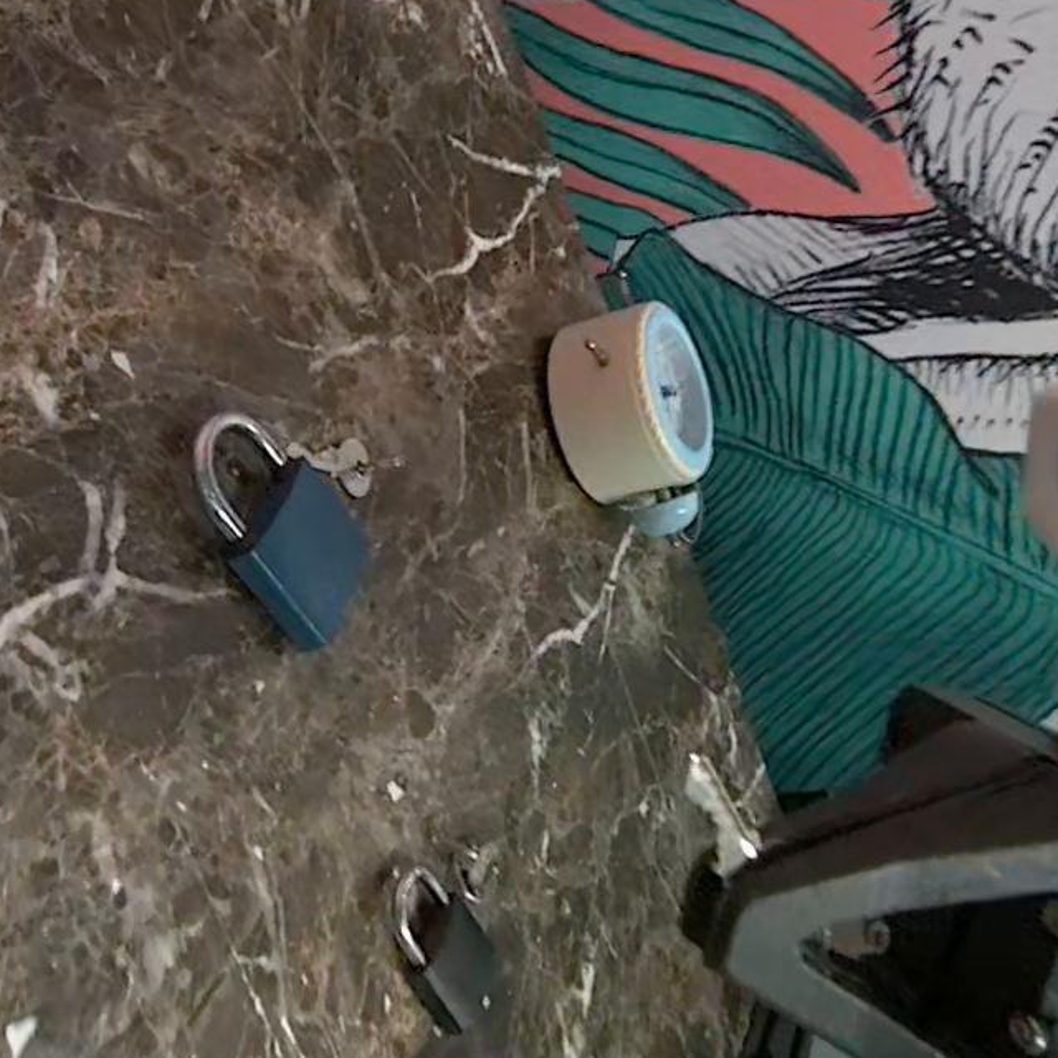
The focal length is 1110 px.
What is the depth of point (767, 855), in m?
0.202
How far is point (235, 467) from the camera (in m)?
0.346
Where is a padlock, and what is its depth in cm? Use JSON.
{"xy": [298, 554], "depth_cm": 33.8}
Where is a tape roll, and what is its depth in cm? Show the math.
Location: (629, 389)
Endpoints: (608, 315), (653, 494)
Apparent size = √((653 - 608)² + (494 - 315)²) = 185 px
Physical size ≈ 8.2 cm
Distance from the camera = focal length × physical size / apparent size = 1110 × 8.2 / 185 = 49.2 cm
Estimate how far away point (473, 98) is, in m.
0.547
